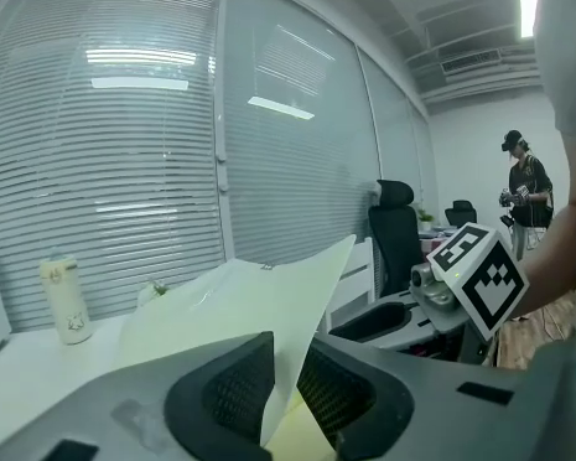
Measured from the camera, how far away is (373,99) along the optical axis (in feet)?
4.004

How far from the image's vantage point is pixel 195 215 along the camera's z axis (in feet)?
1.754

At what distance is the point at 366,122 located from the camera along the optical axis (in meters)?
1.128

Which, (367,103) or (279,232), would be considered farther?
(367,103)

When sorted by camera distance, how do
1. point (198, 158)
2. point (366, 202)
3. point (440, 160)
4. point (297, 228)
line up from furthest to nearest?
1. point (440, 160)
2. point (366, 202)
3. point (297, 228)
4. point (198, 158)

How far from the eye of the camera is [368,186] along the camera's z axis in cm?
111.6

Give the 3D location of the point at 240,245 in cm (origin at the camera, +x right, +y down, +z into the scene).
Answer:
(-16.1, 5.2, 62.3)

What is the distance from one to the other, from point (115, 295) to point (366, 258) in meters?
0.928

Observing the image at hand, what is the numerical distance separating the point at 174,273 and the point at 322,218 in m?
0.652

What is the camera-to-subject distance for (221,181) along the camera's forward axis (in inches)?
21.98

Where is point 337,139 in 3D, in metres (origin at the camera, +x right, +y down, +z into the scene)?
(0.265, -0.488, 0.938)

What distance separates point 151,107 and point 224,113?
24.2 centimetres

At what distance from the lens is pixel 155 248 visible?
0.462 m

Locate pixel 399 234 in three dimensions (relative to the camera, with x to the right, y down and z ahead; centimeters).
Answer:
(68.8, 2.1, 106.2)

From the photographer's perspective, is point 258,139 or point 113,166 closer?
point 113,166

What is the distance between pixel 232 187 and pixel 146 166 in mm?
272

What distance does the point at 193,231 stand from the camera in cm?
53.1

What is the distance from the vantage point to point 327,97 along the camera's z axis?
900mm

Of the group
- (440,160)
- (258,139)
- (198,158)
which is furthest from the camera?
(440,160)

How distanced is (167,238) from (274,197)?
39.9 cm

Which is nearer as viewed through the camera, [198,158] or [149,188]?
[149,188]

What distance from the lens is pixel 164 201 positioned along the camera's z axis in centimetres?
47.9

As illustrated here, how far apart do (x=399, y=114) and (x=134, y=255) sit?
2.258m
